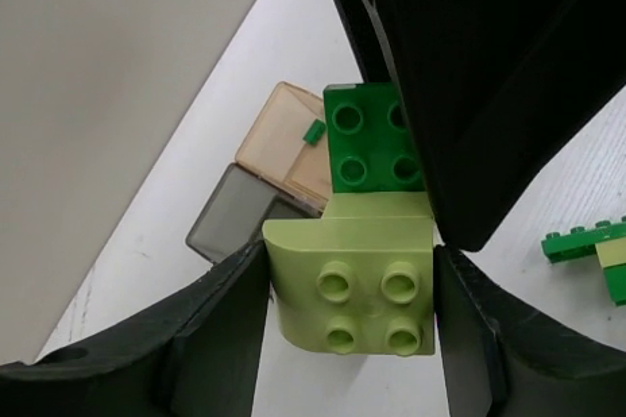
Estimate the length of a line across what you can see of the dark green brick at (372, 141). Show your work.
Actual size ~ 3.2 cm
Edges: (369, 84), (376, 192)
Size in the image = sqrt((376 - 369)**2 + (192 - 84)**2) = 108 px
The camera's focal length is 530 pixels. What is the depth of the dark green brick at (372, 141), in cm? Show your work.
Distance = focal length * actual size / size in the image = 530 * 3.2 / 108 = 15.7 cm
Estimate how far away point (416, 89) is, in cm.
11.8
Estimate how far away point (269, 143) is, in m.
0.47
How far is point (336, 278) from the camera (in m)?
0.13
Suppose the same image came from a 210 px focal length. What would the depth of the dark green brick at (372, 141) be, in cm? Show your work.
Distance = focal length * actual size / size in the image = 210 * 3.2 / 108 = 6.2 cm
